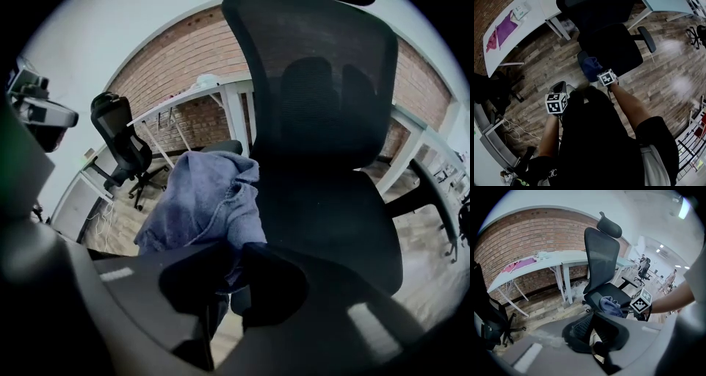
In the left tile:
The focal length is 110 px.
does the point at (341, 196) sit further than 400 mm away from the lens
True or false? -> False.
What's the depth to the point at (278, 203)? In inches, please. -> 10.9 in from the camera.
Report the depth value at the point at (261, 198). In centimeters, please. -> It's about 29.4 cm away.
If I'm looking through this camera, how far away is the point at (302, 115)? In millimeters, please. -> Roughly 235 mm from the viewpoint.
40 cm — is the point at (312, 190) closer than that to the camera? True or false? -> True.
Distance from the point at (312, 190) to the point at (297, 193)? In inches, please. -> They're about 1.8 in apart.
